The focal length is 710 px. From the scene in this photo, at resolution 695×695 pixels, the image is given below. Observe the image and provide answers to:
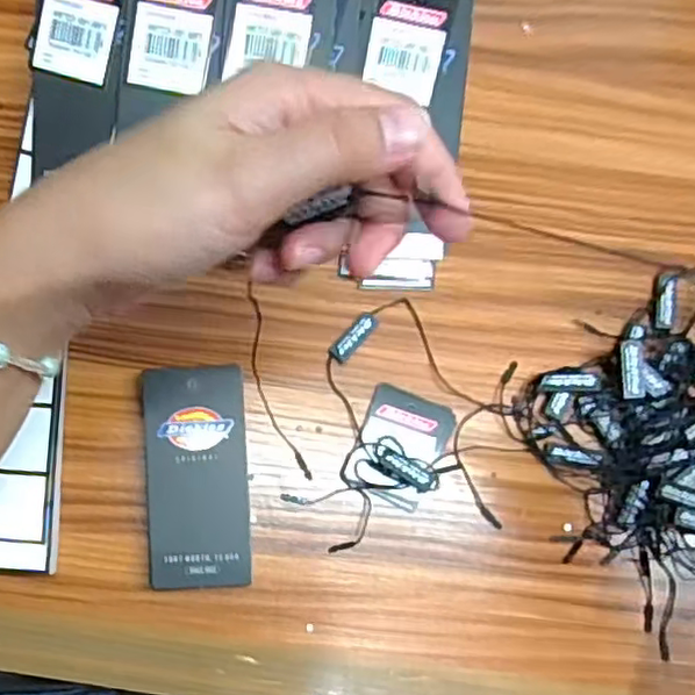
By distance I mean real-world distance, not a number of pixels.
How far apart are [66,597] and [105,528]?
40 millimetres

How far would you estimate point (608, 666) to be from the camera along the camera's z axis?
1.168 ft

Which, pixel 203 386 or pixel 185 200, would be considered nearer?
pixel 185 200

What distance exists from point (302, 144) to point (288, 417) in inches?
7.36

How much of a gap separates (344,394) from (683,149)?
0.21m

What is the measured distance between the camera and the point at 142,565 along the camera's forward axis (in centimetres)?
32.6

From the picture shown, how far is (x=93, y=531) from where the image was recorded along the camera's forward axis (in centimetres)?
32.8

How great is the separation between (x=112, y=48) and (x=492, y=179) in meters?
0.20

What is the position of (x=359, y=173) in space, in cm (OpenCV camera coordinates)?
(0.0, -4.3, 20.5)

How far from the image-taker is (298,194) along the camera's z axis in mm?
202

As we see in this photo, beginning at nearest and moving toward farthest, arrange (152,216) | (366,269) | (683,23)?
(152,216) → (366,269) → (683,23)

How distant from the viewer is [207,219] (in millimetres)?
193

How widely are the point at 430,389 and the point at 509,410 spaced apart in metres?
0.04

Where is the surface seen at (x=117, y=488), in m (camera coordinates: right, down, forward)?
(-0.116, 0.071, 0.335)

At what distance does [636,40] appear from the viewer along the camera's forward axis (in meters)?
0.45

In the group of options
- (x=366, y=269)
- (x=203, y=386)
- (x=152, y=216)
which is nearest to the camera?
(x=152, y=216)

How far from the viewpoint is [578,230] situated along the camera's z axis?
0.42 m

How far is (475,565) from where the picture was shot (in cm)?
36.0

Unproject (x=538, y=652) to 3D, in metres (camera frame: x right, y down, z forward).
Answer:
(0.093, 0.154, 0.353)

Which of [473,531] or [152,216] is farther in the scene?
[473,531]

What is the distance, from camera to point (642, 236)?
1.384 feet

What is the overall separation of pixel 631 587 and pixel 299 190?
28.0cm

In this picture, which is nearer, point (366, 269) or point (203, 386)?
point (366, 269)
